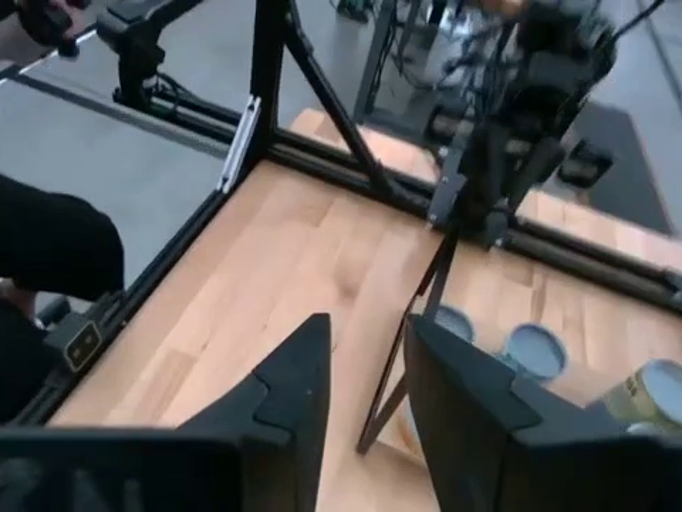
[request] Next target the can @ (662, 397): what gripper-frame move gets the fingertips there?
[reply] Right 30.5 cm, down 21.4 cm, forward 25.1 cm.
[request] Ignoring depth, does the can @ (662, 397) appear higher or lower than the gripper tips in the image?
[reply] Lower.
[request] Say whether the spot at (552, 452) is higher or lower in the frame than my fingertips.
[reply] Lower.
